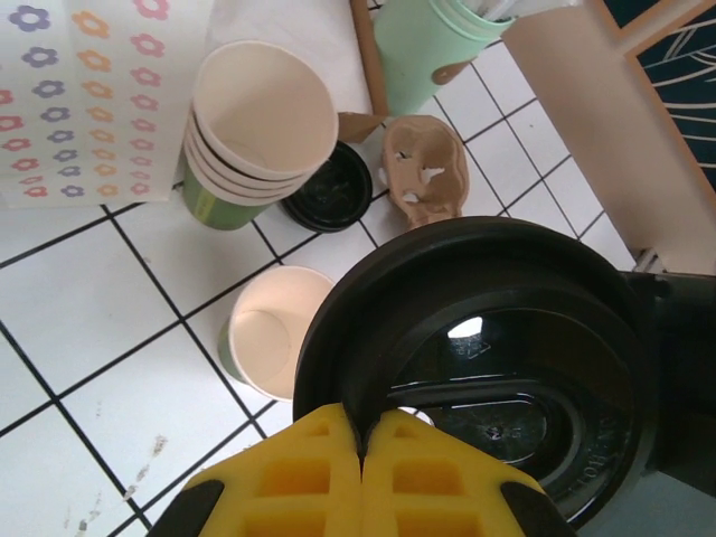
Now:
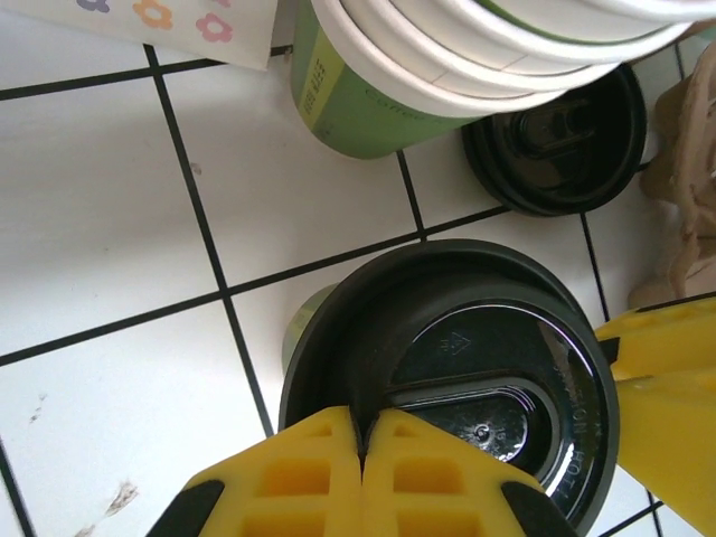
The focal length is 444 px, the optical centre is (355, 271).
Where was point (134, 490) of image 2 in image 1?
[165, 439]
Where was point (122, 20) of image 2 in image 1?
[87, 196]
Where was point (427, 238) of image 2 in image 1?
[282, 260]
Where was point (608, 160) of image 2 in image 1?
[359, 195]
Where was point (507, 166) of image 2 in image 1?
[307, 212]
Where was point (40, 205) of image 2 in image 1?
[69, 301]
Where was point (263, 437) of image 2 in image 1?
[226, 390]
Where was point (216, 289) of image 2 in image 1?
[176, 318]
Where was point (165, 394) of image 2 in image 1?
[165, 382]
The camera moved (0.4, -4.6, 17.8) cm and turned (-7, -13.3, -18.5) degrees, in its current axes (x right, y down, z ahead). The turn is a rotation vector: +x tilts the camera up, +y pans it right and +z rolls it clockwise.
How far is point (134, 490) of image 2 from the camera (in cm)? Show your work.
In image 1: (165, 439)
Lens distortion: small
With the camera's turn undone = (165, 439) rotated by (7, 13.3, 18.5) degrees = (250, 325)
Disparity in y = 325 - 490 = -165 px
Pixels from centre = 325 - 271 = 54 px
Depth = (focal length * move down - pixels from centre * move ahead) / disparity = (444 * (-4.6) - 54 * 17.8) / (-165) = (-2042.4 - 961.2) / (-165) = -3003.6 / (-165) = 18.2 cm
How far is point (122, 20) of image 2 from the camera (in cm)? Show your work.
In image 1: (87, 196)
Lens distortion: small
With the camera's turn undone = (87, 196) rotated by (7, 13.3, 18.5) degrees = (246, 88)
Disparity in x = 246 - 122 = 124 px
Pixels from centre = 246 - 355 = -109 px
Depth = (focal length * move right - pixels from centre * move ahead) / disparity = (444 * 0.4 - (-109) * 17.8) / 124 = (177.6 - (-1940.2)) / 124 = 2117.8 / 124 = 17.1 cm
